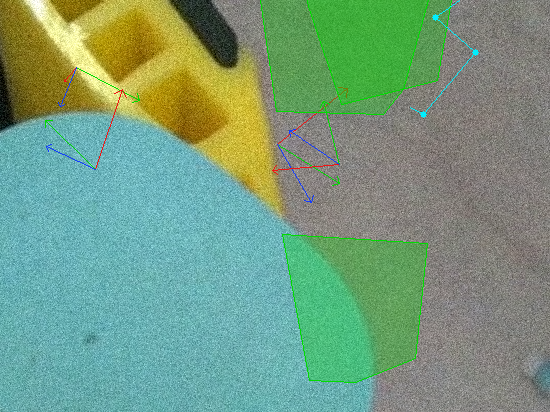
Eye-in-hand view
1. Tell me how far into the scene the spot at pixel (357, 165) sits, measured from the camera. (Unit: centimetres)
About 46.9 cm
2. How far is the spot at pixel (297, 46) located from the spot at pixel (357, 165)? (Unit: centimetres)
About 9.4 cm
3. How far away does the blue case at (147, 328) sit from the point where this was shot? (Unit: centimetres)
About 9.1 cm
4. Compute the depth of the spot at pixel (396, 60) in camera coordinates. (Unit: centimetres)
About 50.1 cm
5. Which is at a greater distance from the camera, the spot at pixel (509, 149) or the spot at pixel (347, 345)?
The spot at pixel (509, 149)
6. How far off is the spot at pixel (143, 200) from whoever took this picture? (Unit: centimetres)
About 9.9 cm
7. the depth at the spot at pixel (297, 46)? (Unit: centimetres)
About 51.2 cm
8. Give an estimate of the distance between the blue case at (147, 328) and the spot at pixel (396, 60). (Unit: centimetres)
About 43.2 cm
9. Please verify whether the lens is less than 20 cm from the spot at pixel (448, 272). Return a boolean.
False
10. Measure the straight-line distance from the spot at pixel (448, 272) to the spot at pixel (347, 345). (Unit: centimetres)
About 35.1 cm
